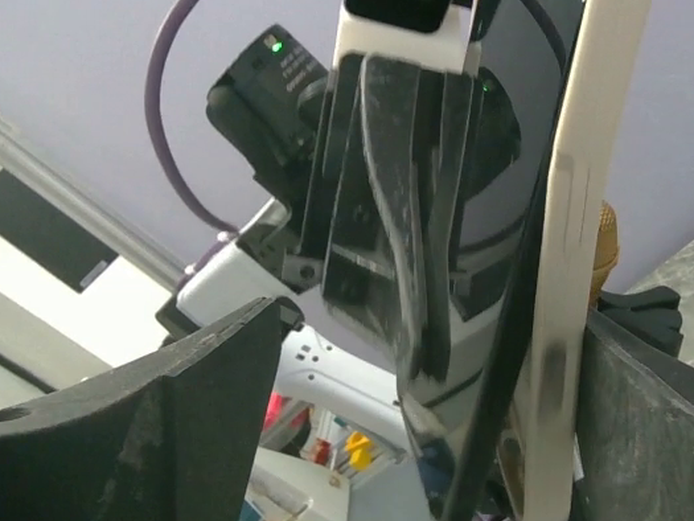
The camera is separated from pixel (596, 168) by 10.1 cm.
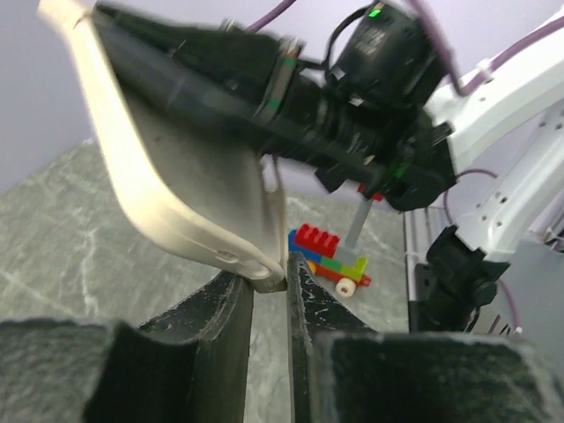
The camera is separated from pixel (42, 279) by 52.6 cm.
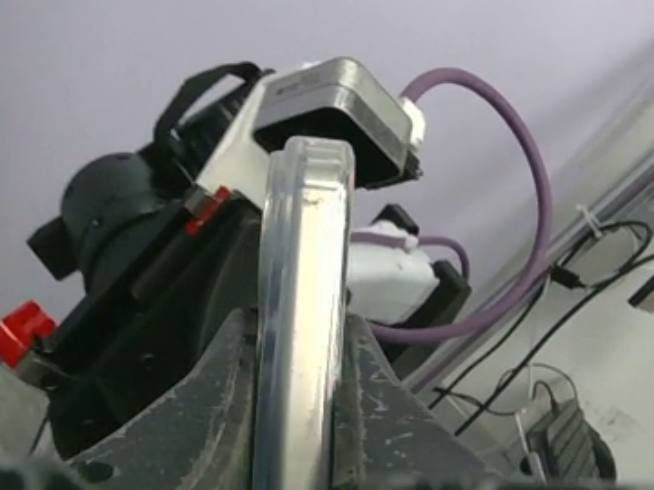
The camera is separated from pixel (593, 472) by 91.5 cm.
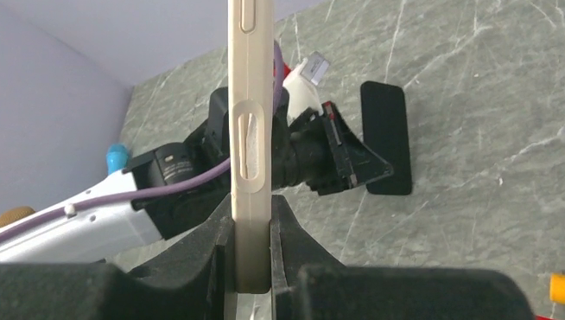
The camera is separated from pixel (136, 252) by 75.2 cm.
